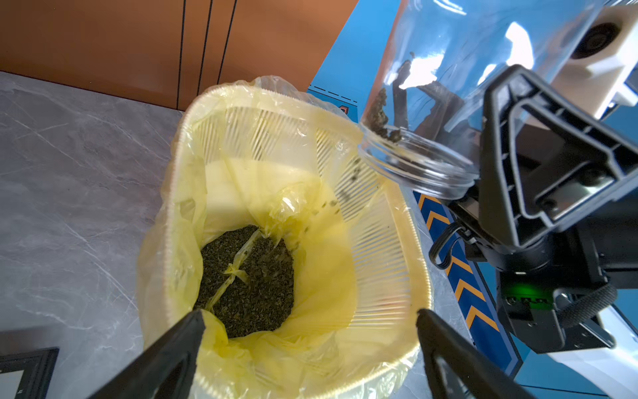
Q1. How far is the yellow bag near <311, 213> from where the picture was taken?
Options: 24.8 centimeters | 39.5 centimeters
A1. 39.5 centimeters

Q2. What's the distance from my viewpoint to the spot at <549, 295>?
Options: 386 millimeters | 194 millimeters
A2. 194 millimeters

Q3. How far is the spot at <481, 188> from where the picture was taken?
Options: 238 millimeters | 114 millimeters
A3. 114 millimeters

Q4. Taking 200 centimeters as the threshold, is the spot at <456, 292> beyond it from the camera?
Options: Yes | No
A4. No

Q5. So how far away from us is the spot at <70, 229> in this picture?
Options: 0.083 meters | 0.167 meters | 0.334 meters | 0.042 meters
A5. 0.334 meters

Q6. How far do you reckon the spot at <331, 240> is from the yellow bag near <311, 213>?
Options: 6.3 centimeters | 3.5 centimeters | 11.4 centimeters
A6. 6.3 centimeters

